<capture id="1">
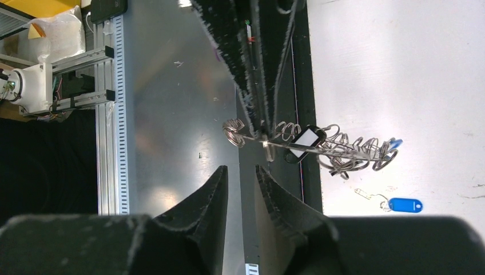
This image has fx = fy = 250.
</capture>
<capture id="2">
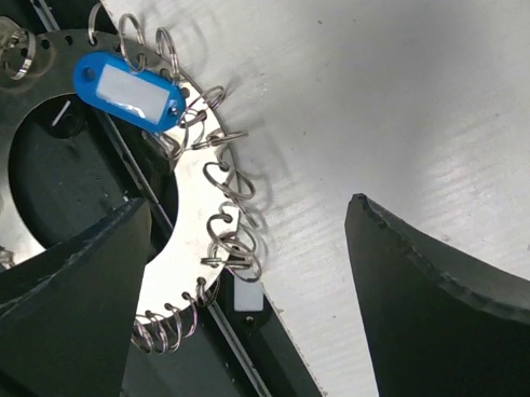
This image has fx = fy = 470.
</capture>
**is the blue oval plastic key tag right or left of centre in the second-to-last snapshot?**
right

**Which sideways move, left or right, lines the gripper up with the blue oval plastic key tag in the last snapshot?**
left

